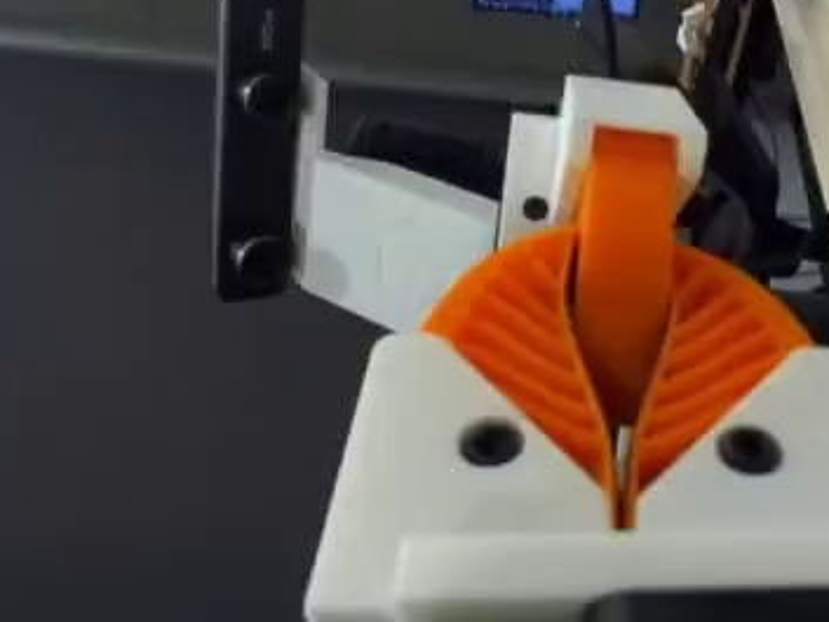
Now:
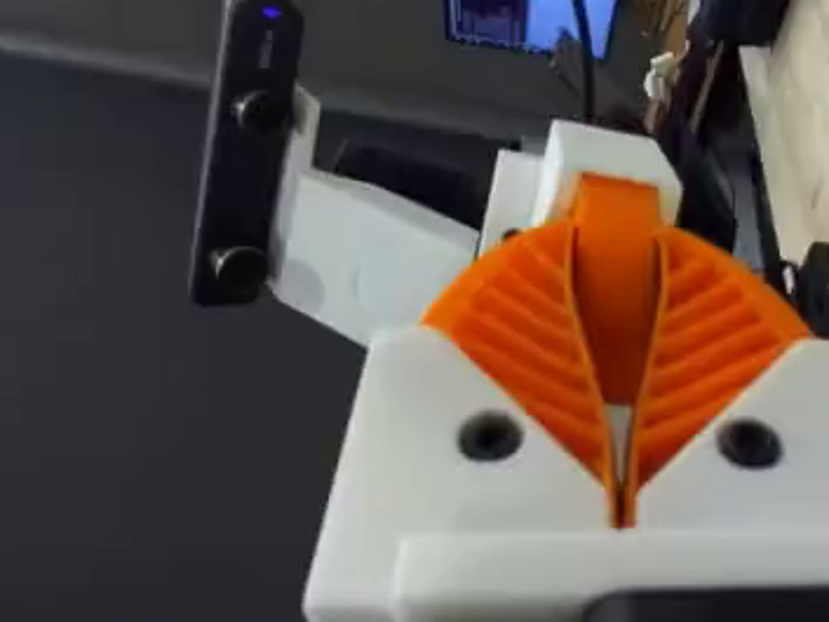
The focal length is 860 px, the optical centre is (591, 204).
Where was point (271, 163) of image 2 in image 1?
[284, 147]
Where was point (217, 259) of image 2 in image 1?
[237, 251]
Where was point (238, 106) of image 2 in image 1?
[243, 91]
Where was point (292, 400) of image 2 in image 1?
[347, 375]
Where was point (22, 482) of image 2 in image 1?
[96, 468]
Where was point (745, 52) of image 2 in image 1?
out of view
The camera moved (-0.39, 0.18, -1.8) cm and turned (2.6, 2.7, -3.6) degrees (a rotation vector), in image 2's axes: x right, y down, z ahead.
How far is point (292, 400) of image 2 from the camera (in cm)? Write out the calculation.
Same point in image 1: (347, 375)
Lens distortion: small
Without the rotation = (347, 375) rotated by (-2.6, -2.7, 3.6) degrees = (288, 401)
Shift in x = 288 - 292 = -4 px, too small to triangulate
Depth by eye: about 221.5 cm
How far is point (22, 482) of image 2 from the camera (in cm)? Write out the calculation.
Same point in image 1: (96, 468)
Lens distortion: small
Without the rotation = (96, 468) rotated by (-2.6, -2.7, 3.6) degrees = (15, 485)
Shift in x = 15 - 22 = -7 px, too small to triangulate
Depth by eye: about 191.1 cm
